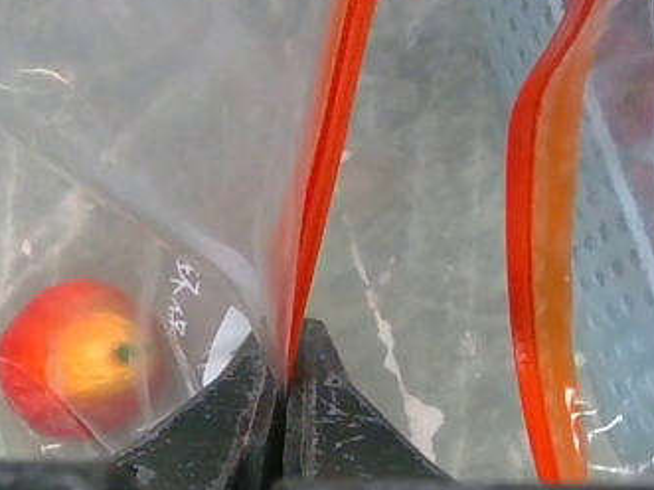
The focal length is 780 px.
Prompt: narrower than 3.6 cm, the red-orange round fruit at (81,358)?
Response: no

